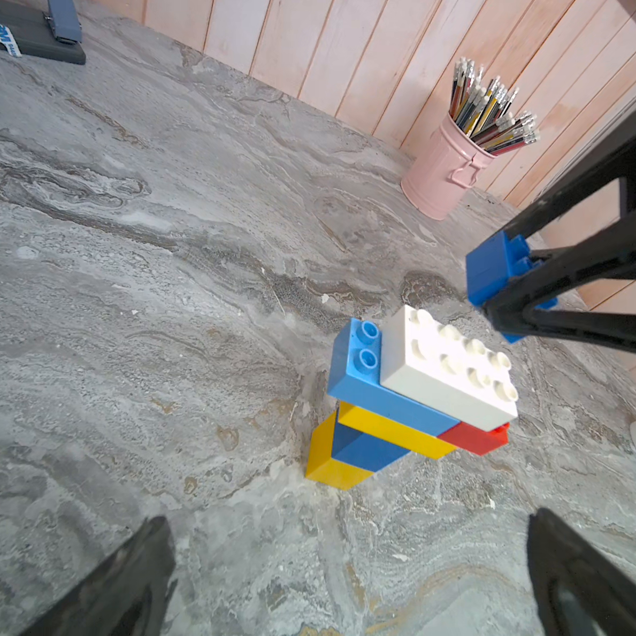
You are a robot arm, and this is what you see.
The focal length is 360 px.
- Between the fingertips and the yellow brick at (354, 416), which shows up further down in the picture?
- the fingertips
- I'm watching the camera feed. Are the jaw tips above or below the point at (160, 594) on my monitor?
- above
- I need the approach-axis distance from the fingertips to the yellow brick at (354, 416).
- 66 mm
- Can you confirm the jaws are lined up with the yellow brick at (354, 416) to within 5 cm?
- yep
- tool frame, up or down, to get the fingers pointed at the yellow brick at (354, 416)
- down
